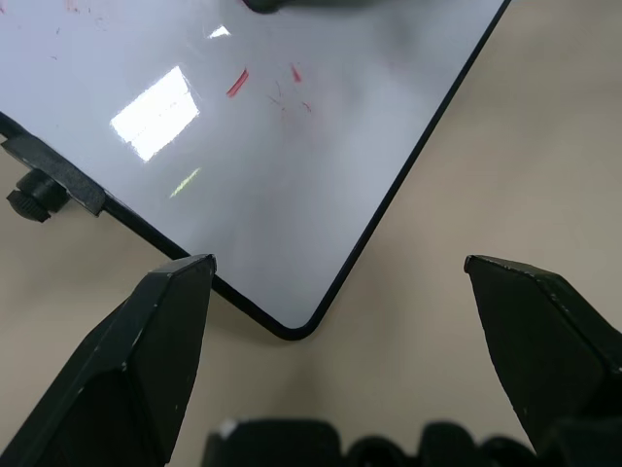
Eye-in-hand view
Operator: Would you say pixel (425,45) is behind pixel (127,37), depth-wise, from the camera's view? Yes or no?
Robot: Yes
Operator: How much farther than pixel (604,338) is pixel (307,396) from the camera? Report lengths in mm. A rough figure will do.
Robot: Around 89 mm deeper.
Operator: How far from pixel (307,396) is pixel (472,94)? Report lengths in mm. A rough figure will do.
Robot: 188 mm
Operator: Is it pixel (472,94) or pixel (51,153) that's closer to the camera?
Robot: Pixel (51,153), it seems.
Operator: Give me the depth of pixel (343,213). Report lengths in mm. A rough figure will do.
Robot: 171 mm.
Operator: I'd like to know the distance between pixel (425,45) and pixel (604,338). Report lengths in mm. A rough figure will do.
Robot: Around 183 mm, point to point.
